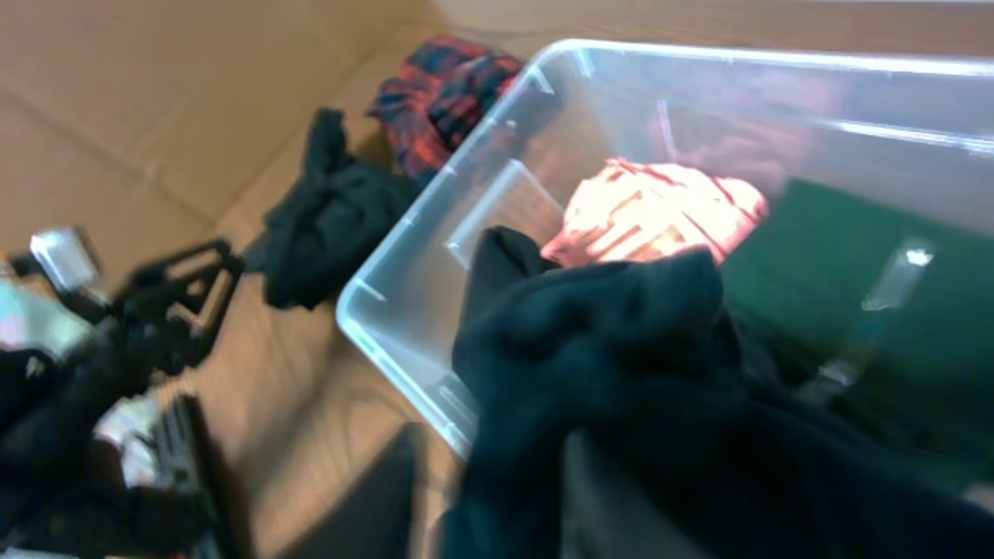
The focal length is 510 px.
Q: What's the camera's distance to the container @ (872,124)? Measure in cm. Number only.
A: 25.6
Q: Need to align with the container: what's my horizontal and vertical correction? Measure in cm.
A: right 19.3 and up 3.6
